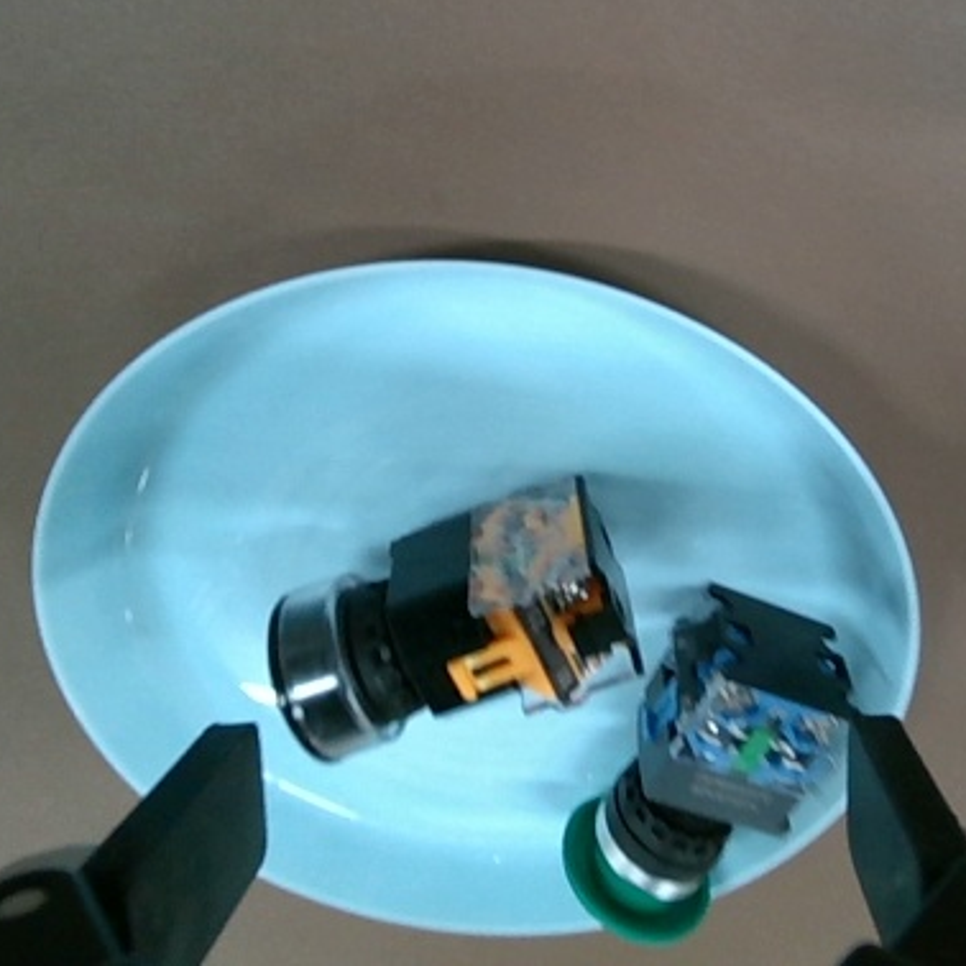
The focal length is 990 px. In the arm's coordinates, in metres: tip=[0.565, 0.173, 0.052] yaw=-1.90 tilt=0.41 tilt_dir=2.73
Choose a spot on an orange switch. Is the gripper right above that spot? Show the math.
Orange switch: at (476, 622)
Where the gripper would land: (570, 649)
Error right in the image ≈ -0.017 m
Error up in the image ≈ 0.006 m
Image right, in the arm's axes = (cos(yaw), sin(yaw)) = (cos(-1.90), sin(-1.90)) = (-0.323, -0.946)
Image up, in the arm's axes = (-sin(yaw), cos(yaw)) = (0.946, -0.323)
Move = error right × image right + error up × image up = -0.017 × (-0.323, -0.946) + 0.006 × (0.946, -0.323) = (0.011, 0.014) m
Target = tip + move = (0.565, 0.173) + (0.011, 0.014) = (0.576, 0.187) m
Distance to move = √(0.011² + 0.014²) = 0.018 m
Lined up (within 0.02 m)? 0.018 < 0.02, so yes
